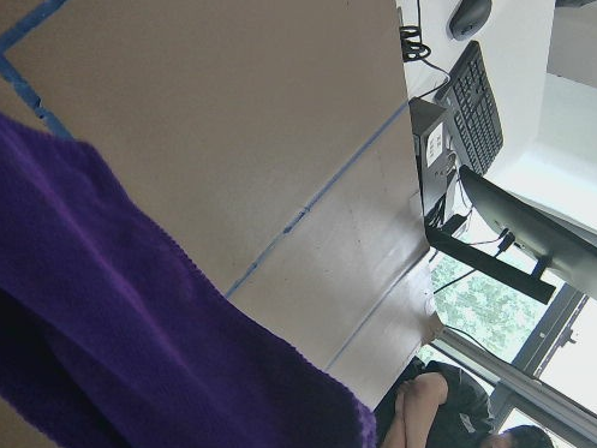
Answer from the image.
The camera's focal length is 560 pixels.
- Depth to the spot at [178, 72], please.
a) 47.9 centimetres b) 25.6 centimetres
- a) 47.9 centimetres
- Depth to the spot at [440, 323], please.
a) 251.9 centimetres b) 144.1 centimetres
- b) 144.1 centimetres
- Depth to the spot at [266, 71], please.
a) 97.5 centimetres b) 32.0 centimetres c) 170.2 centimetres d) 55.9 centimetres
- d) 55.9 centimetres
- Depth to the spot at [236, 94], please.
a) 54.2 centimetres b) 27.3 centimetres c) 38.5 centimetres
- a) 54.2 centimetres
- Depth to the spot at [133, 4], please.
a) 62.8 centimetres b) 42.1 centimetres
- b) 42.1 centimetres
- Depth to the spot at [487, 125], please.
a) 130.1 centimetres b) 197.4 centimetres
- a) 130.1 centimetres
